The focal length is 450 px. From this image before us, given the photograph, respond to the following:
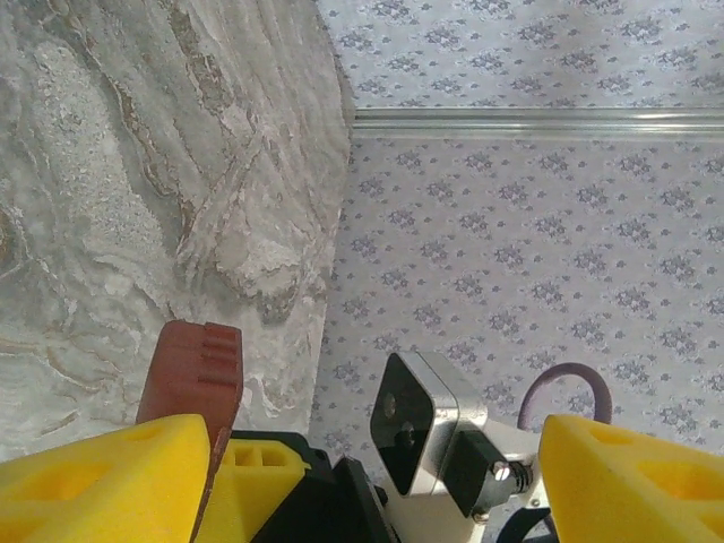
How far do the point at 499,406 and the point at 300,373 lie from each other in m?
0.326

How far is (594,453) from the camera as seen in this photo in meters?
0.072

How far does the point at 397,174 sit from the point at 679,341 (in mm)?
541

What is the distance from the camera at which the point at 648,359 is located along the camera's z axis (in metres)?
0.686

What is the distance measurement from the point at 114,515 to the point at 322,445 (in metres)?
0.747

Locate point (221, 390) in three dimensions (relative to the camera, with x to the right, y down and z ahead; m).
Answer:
(-0.036, 0.030, 0.110)

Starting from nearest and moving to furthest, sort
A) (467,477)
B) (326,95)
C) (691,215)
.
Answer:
(467,477) → (326,95) → (691,215)

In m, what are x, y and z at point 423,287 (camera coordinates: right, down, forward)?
(0.099, 0.028, 0.783)

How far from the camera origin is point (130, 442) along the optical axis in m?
0.075

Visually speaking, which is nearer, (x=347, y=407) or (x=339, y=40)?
(x=339, y=40)

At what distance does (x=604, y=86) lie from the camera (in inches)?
27.46

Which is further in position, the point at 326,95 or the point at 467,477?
the point at 326,95

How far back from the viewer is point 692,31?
1.876 ft

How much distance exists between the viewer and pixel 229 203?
1.417 ft

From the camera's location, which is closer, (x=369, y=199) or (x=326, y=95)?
(x=326, y=95)

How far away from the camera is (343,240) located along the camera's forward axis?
0.830 m

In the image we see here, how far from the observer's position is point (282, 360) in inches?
22.96

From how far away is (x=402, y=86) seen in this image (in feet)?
2.515

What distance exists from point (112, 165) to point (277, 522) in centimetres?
24.6

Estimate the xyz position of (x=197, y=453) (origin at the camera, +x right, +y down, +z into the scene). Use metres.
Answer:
(-0.034, 0.036, 0.088)

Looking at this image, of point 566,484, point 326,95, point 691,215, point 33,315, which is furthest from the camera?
point 691,215

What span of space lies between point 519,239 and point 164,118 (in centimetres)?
60.5

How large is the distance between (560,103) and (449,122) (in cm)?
19.1
